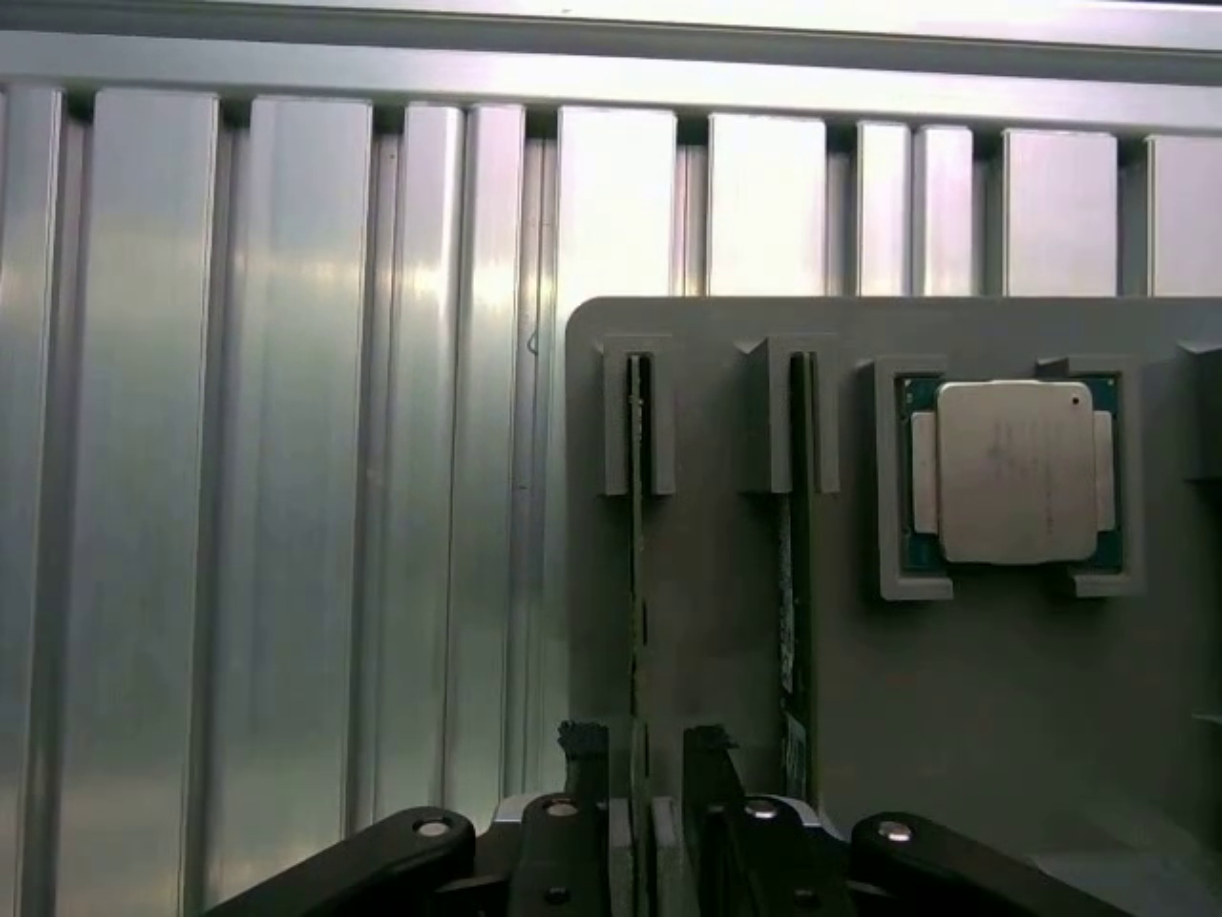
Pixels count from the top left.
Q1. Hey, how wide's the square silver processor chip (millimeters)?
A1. 38

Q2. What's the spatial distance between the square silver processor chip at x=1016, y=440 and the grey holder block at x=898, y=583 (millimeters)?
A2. 44

